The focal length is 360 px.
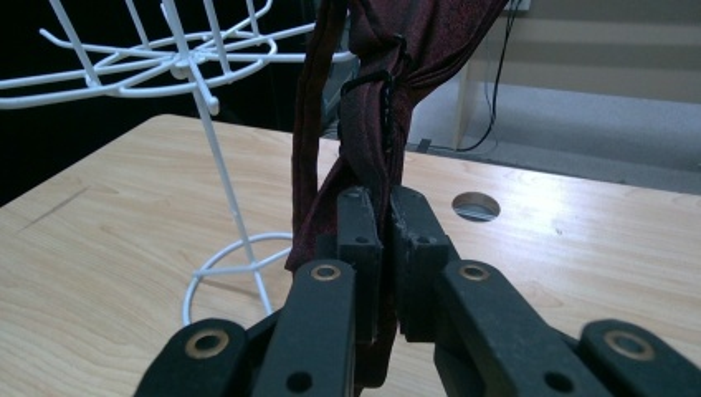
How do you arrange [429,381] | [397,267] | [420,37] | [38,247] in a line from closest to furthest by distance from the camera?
[397,267] < [420,37] < [429,381] < [38,247]

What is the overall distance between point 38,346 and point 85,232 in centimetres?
14.1

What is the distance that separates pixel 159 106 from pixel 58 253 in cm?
82.9

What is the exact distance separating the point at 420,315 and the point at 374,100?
5.6 centimetres

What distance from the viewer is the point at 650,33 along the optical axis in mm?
1100

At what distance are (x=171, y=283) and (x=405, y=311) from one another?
1.031ft

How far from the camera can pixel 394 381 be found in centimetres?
25.2

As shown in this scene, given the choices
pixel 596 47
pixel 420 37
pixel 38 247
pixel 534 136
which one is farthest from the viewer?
pixel 534 136

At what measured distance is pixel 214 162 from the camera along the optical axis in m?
0.487

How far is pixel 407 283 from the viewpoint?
0.078 meters

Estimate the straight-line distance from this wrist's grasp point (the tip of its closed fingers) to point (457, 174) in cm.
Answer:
33.6

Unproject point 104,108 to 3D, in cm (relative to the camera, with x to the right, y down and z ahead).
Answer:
(-60.9, -22.3, 88.7)

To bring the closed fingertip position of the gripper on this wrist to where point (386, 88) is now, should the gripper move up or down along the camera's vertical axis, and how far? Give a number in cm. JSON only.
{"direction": "up", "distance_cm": 3.6}

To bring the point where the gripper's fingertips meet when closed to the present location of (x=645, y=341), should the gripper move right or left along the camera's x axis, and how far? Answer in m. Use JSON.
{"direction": "right", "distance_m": 0.038}

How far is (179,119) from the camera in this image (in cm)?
60.4

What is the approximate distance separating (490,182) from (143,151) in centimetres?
48.6

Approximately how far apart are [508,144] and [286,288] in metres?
1.539

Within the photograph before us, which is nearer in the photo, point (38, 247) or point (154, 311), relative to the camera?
point (154, 311)

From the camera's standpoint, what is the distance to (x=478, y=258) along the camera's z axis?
330 mm

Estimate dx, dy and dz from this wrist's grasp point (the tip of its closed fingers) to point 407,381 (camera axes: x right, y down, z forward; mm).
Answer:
(32, 122, 139)

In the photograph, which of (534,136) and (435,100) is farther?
(435,100)

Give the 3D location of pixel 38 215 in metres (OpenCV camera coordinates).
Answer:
(-0.375, 0.021, 0.430)

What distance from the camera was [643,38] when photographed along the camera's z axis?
1113 millimetres

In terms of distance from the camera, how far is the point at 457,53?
0.361 ft

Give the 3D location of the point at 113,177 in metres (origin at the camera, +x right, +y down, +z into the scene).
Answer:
(-0.320, -0.027, 0.482)

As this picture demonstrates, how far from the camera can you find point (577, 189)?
0.389 meters

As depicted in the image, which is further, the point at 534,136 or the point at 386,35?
the point at 534,136
